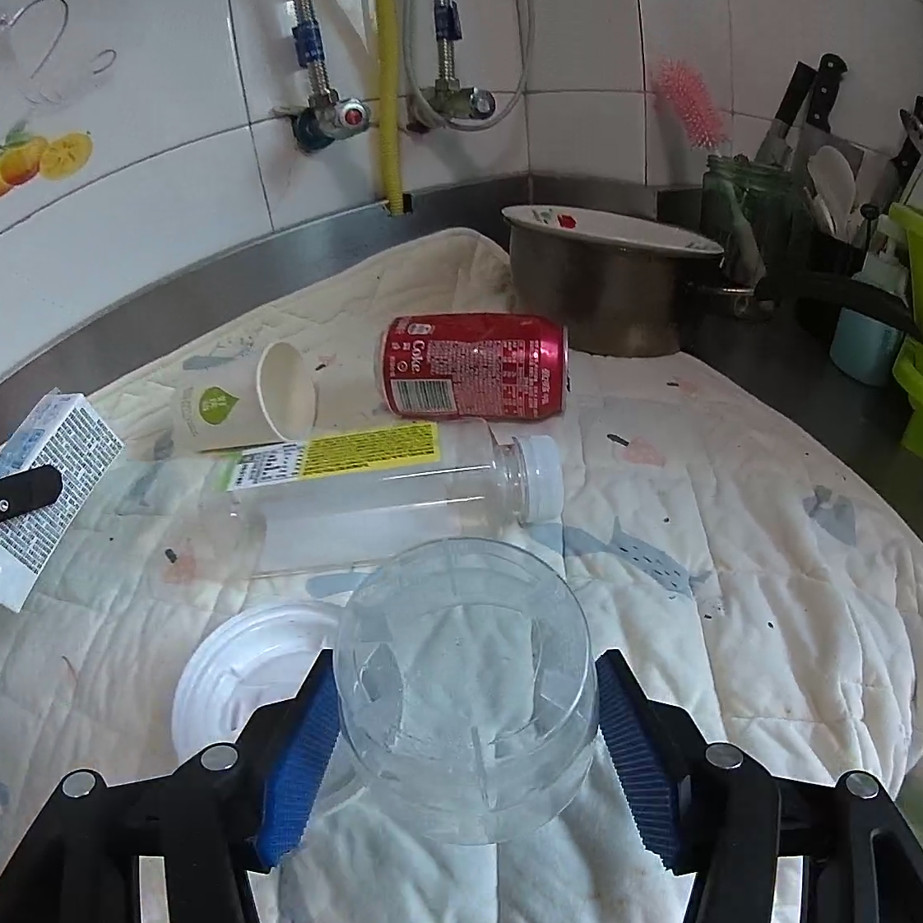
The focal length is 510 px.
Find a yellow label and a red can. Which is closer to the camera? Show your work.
Yellow label: at (396, 445), depth ≈ 21.6 cm
Red can: at (502, 367), depth ≈ 27.1 cm
Compare the depths: 21.6 < 27.1
Closer: yellow label
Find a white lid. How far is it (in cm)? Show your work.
Position in the image: (543, 467)
Edges: (536, 435), (546, 520)
Size in pixels = √((546 − 536)² + (520 − 435)²) = 86 px
True size ≈ 3.9 cm
Depth = focal length × true size ÷ size in pixels = 510 × 3.9 ÷ 86 = 23.1 cm
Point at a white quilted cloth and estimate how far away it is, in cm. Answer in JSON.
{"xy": [758, 586], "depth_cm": 20.8}
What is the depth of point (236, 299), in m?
0.36
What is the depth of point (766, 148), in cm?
41.7
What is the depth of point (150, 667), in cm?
20.7
